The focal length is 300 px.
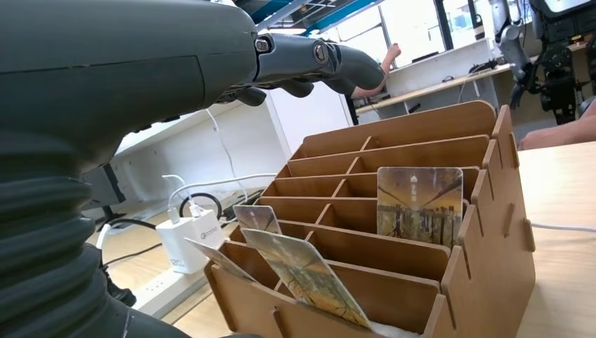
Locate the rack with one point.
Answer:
[421,232]

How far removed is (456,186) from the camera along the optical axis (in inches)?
5.66

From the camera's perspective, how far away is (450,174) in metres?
0.146
